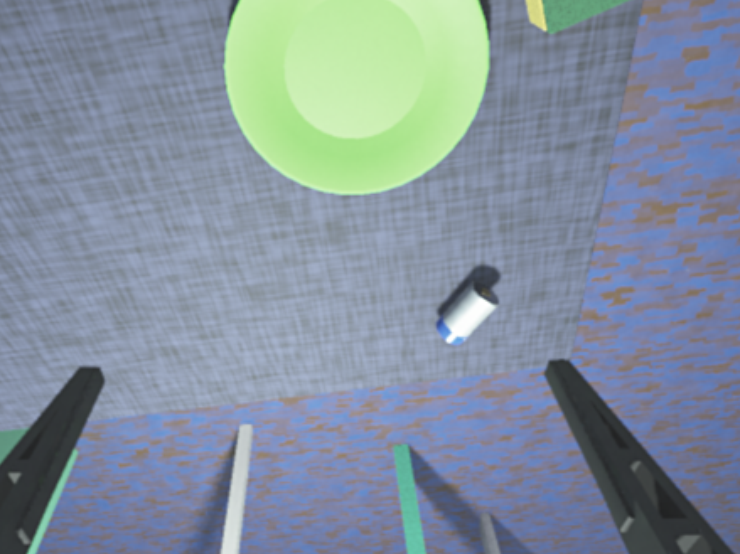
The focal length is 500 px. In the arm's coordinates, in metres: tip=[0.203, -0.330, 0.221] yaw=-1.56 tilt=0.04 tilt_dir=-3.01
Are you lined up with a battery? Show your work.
Battery: pixel (467, 312)
Spot straight below the gripper: (320, 48)
Error right in the picture ≈ 0.140 m
Error up in the picture ≈ -0.240 m
Picture right, in the arm's axes = (cos(yaw), sin(yaw)) = (cos(-1.56), sin(-1.56)) = (0.011, -1.000)
Picture up, in the arm's axes = (-sin(yaw), cos(yaw)) = (1.000, 0.011)
Move = error right · picture right + error up · picture up = 0.140 · (0.011, -1.000) + (-0.240) · (1.000, 0.011) = (-0.238, -0.143) m
Goal = tip + move = (0.203, -0.330) + (-0.238, -0.143) = (-0.035, -0.473) m
Distance to move = √((-0.238)² + (-0.143)²) = 0.278 m
Lined up (within 0.02 m)? 0.278 ≥ 0.02, so no
